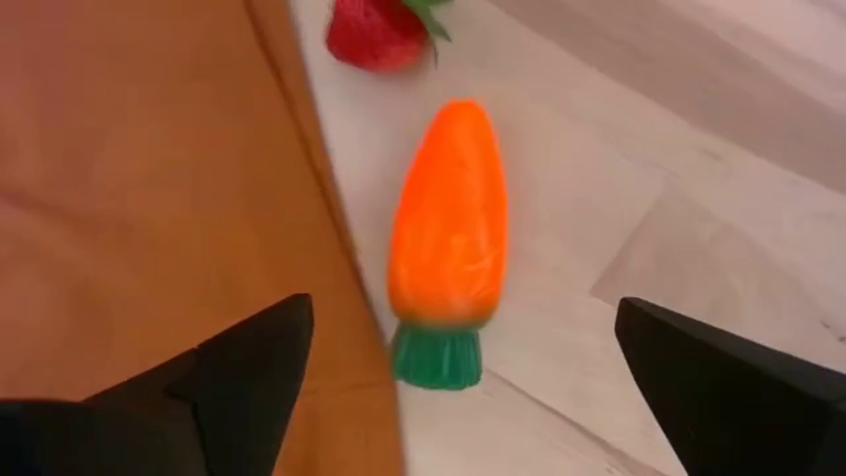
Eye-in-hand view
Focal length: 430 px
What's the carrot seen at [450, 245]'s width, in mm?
35
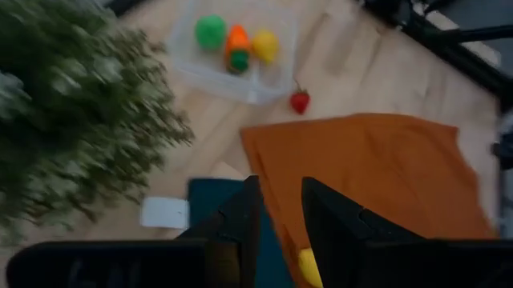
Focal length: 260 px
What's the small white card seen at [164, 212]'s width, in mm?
35
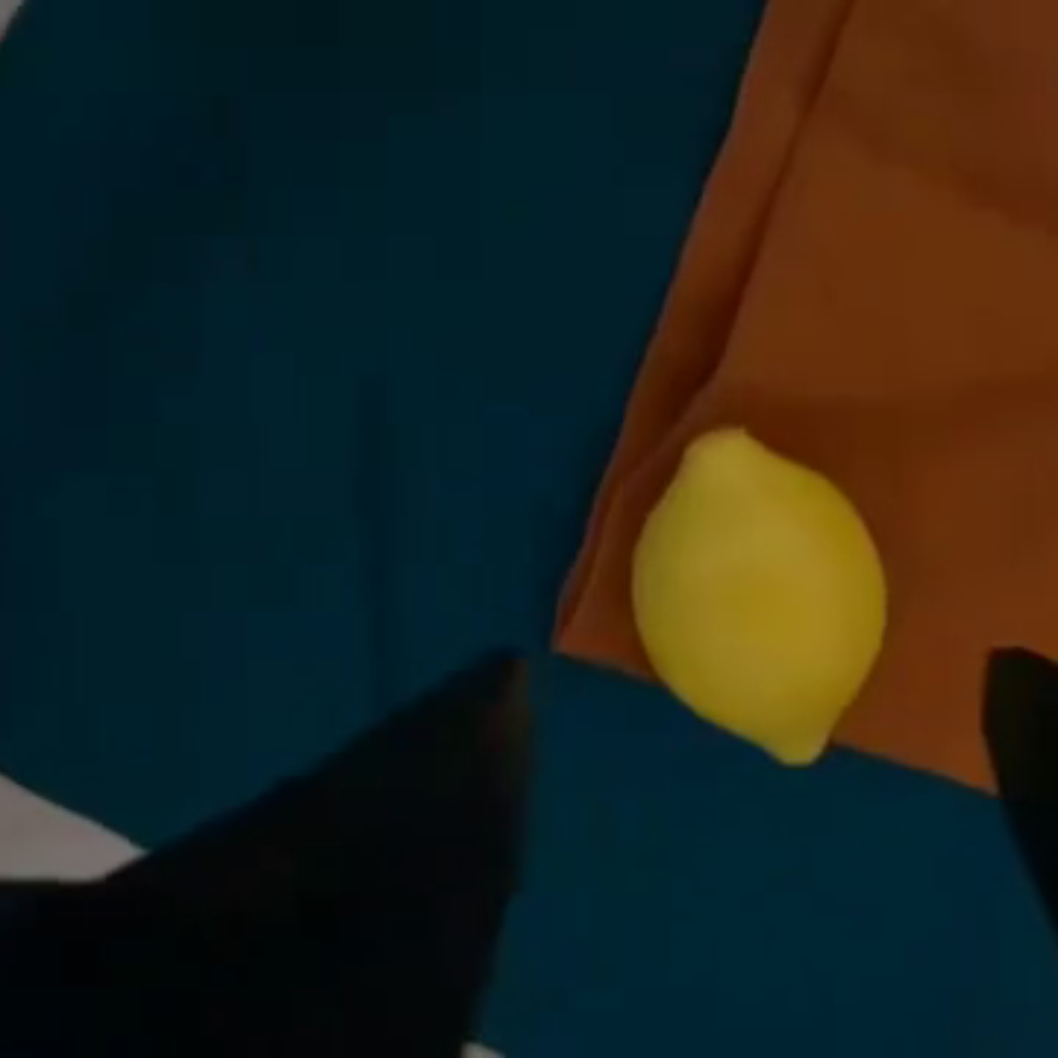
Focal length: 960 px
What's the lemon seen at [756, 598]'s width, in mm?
51
